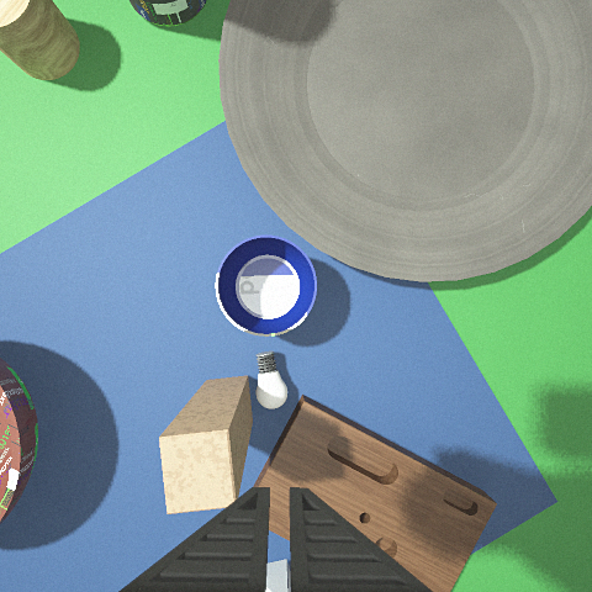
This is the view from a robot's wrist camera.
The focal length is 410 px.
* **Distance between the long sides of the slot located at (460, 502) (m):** 0.009 m
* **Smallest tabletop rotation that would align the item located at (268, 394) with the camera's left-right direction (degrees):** 80°
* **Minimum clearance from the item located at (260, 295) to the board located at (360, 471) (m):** 0.046 m
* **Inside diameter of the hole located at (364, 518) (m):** 0.007 m
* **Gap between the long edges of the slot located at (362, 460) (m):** 0.015 m
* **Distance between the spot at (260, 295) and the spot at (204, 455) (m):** 0.120 m
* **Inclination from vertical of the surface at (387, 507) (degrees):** 90°
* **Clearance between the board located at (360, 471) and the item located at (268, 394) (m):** 0.009 m
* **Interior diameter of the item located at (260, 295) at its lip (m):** 0.052 m
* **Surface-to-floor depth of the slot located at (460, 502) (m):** 0.007 m
